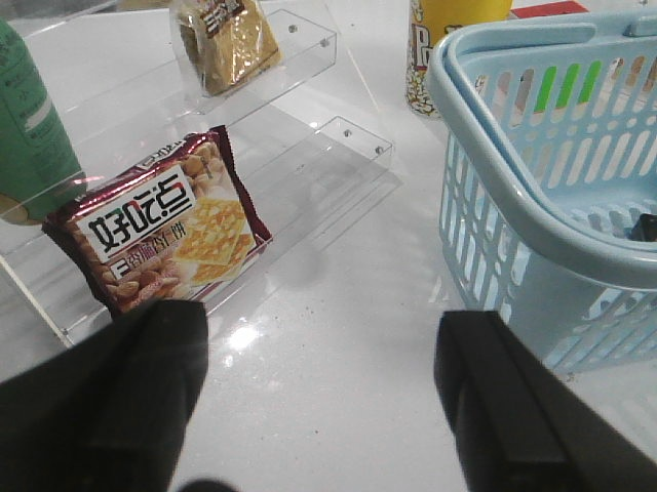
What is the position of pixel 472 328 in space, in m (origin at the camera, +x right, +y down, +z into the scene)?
(0.029, 0.021, 0.102)

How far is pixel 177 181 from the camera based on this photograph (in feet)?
1.194

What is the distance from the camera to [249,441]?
35.1 cm

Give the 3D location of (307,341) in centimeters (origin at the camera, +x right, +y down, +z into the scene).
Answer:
(-1.8, 9.5, 40.4)

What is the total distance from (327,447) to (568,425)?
11.92 inches

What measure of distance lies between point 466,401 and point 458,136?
24.0 centimetres

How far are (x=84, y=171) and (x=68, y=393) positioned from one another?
0.313 metres

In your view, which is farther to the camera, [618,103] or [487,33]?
[618,103]

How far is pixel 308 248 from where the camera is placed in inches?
18.54

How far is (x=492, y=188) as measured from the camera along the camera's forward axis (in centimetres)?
27.3

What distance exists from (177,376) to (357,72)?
25.17 inches

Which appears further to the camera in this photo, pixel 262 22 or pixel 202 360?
pixel 262 22

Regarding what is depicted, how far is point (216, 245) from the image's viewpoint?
1.327ft

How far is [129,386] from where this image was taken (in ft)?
0.274

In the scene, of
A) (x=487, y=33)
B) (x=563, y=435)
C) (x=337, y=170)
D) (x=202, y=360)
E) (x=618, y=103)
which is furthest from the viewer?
(x=337, y=170)

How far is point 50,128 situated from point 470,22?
394 mm

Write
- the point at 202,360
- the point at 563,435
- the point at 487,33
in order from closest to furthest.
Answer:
the point at 563,435 < the point at 202,360 < the point at 487,33

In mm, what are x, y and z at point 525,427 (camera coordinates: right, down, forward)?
(29, 30, 75)

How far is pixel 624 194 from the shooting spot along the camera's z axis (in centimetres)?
50.3

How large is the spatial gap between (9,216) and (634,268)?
370 mm

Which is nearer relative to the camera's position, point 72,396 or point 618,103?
point 72,396

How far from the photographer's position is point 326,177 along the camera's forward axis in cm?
53.9

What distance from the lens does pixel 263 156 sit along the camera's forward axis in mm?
564
